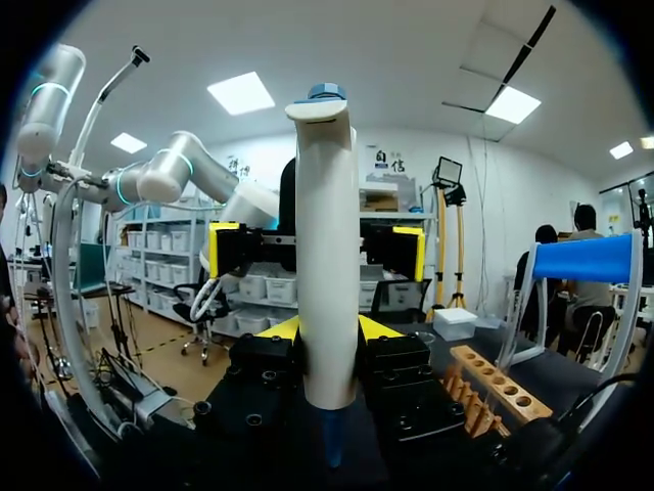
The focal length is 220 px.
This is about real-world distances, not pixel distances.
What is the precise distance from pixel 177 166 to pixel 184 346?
1.898m

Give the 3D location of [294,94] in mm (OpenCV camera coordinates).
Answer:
(-388, -1543, 1895)

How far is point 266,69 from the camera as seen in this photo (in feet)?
4.810

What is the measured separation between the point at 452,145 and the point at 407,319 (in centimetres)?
227.9

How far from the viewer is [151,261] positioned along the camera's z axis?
226.6cm

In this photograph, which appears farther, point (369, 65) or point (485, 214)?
point (485, 214)

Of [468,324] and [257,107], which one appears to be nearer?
[468,324]

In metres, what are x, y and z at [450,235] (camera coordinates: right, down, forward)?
(1.382, -0.051, 2.245)

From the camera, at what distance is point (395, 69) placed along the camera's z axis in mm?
1436

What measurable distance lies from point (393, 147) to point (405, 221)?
0.981 m

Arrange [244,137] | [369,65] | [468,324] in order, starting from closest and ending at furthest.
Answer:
1. [468,324]
2. [369,65]
3. [244,137]

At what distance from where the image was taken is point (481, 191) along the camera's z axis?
2241mm

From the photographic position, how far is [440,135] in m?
2.374

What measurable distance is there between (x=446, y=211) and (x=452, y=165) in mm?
798

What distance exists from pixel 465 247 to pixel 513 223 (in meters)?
0.929

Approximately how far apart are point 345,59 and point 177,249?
2.724 meters

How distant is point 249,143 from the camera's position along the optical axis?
8.908ft

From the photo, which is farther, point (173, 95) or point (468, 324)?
point (173, 95)

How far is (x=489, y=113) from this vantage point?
65.84 inches

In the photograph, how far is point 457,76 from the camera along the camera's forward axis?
1326 millimetres

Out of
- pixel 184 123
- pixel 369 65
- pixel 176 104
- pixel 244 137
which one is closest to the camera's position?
pixel 369 65

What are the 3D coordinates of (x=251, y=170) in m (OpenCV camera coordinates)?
(-1.072, -0.941, 2.671)

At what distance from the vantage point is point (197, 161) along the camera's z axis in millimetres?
478
